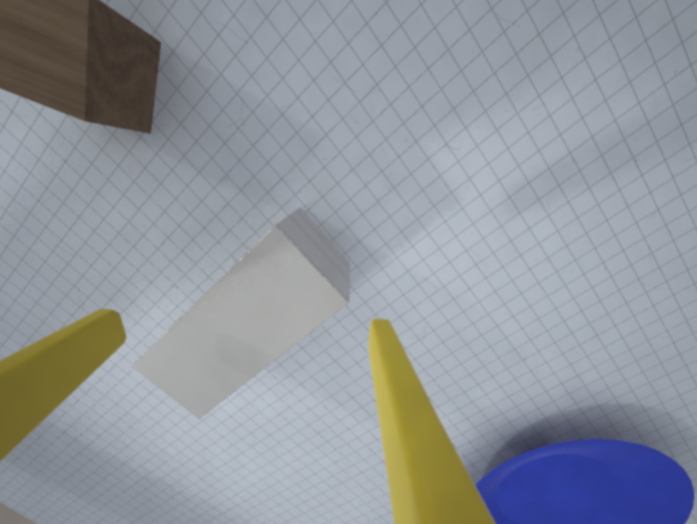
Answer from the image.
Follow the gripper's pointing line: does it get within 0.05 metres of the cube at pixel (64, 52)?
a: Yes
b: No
b
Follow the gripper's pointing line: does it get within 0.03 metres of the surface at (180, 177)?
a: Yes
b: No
b
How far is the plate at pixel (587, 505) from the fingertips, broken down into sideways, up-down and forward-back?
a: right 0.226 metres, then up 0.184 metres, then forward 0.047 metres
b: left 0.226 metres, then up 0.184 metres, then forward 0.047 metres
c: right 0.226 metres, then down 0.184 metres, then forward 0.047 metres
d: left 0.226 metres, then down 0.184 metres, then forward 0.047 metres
c
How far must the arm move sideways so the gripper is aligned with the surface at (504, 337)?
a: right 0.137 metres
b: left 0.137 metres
a
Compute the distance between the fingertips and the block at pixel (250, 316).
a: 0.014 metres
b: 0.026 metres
a
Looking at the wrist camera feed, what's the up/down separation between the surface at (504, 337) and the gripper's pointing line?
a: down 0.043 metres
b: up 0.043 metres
a
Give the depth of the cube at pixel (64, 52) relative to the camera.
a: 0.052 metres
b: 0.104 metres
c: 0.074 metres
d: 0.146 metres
b
